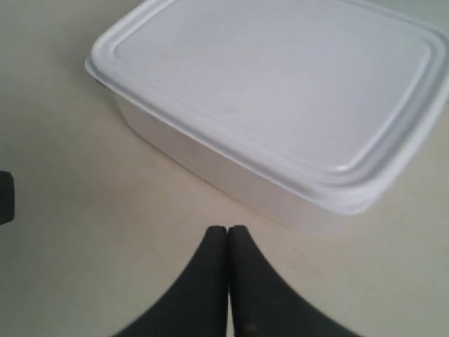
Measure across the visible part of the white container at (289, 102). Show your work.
True size ≈ 18.6 cm
Edge pixels: (122, 111), (440, 111)
Size in the image = 440 - 122 = 318 px
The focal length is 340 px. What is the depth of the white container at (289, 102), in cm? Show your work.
Distance from the camera = focal length * true size / size in the image = 340 * 18.6 / 318 = 19.9 cm
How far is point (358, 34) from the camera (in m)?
0.207
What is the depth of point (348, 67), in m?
0.191
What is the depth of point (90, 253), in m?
0.211
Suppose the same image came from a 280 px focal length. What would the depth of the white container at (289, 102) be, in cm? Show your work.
Distance from the camera = focal length * true size / size in the image = 280 * 18.6 / 318 = 16.4 cm
